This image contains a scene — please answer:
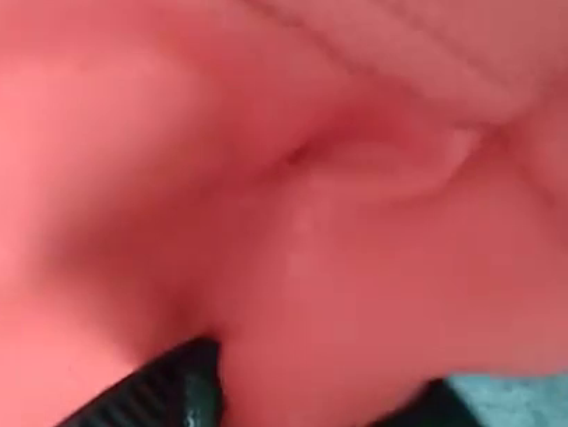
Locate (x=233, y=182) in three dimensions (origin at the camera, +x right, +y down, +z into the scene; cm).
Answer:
(-0.9, -0.6, 11.6)

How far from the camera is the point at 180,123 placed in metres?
0.112

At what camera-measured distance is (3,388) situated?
0.422 feet

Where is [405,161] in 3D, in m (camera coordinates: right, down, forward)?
(0.020, -0.009, 0.107)

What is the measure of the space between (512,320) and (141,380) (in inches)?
2.53

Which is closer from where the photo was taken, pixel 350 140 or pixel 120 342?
pixel 350 140

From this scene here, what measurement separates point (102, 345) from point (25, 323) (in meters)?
0.016

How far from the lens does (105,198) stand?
0.383 feet

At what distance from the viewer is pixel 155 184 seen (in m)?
0.116

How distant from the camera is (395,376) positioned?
0.344ft

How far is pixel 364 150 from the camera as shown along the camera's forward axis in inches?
4.24

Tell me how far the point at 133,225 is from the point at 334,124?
4.3 cm

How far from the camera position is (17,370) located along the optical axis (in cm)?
12.8

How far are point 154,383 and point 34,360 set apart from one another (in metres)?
0.034

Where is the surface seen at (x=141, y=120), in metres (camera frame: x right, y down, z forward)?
(-0.025, -0.016, 0.111)

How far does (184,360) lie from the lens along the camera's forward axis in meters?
0.118

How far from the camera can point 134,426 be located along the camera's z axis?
99 mm

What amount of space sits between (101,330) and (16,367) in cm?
2.0
